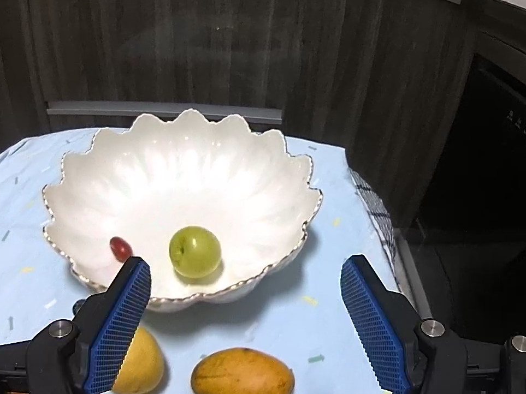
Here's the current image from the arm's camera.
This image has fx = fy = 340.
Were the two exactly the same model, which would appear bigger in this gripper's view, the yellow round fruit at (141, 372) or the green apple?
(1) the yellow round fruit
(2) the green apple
(1)
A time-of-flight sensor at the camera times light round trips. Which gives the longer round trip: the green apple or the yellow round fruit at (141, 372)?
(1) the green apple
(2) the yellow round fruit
(1)
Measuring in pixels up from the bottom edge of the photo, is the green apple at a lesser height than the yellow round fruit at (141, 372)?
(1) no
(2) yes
(1)
